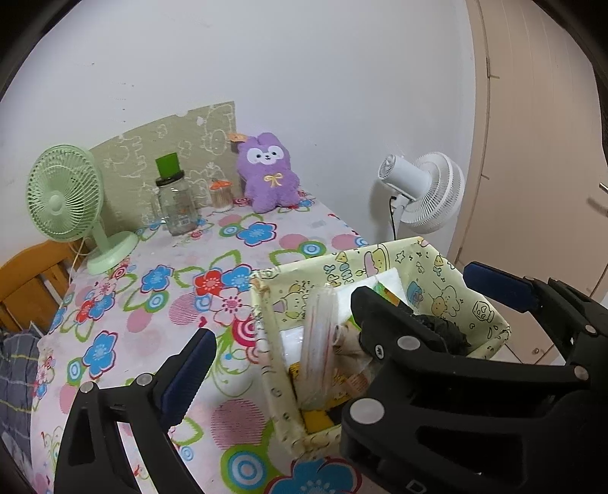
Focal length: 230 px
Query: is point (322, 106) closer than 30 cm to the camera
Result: No.
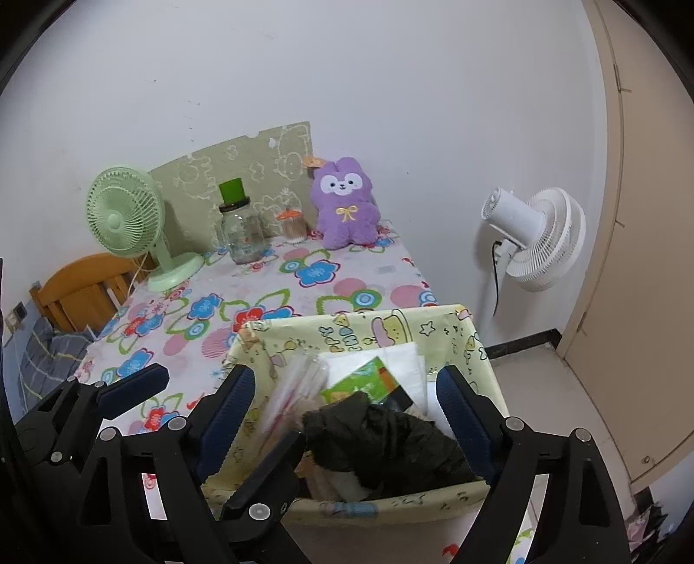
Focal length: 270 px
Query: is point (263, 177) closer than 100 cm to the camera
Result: Yes.
